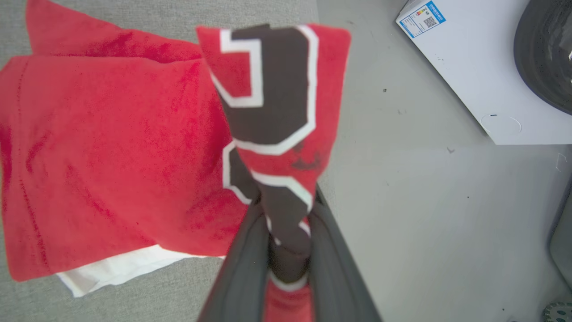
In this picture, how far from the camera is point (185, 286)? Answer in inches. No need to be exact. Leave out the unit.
7
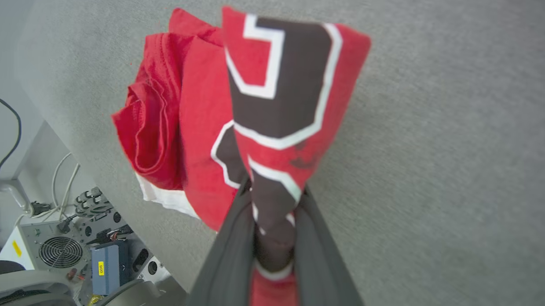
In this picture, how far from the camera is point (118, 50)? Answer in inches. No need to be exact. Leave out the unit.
11
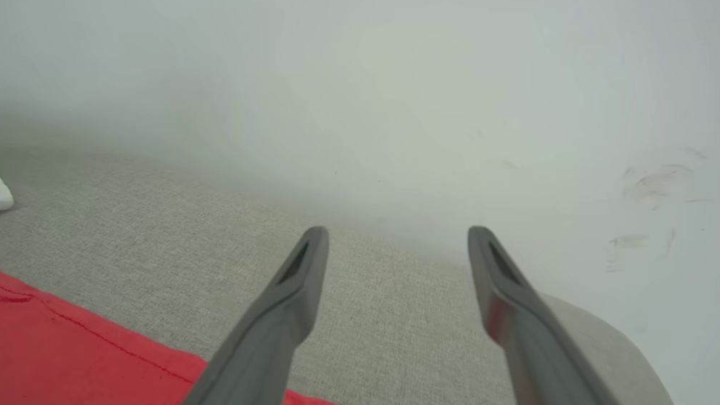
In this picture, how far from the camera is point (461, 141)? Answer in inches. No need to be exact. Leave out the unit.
19
